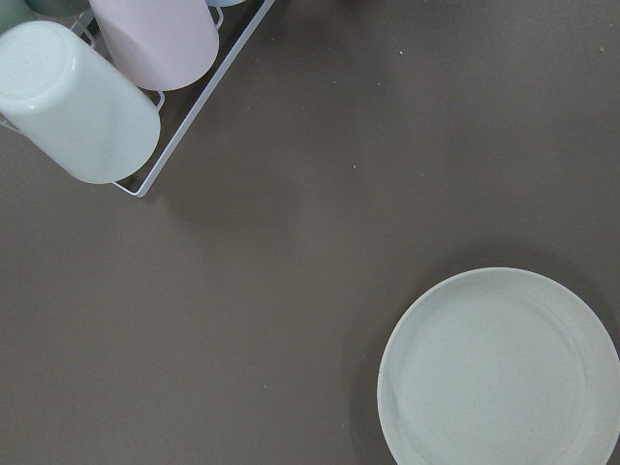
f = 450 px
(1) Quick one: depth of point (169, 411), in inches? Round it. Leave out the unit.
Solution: 15
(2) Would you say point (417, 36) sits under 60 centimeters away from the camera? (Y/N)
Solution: Y.
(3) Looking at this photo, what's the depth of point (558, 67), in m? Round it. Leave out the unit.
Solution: 0.40
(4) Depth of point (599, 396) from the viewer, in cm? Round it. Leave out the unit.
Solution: 38
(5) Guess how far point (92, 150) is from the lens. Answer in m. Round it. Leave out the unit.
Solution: 0.27
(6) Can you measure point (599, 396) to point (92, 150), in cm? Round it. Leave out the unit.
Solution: 43
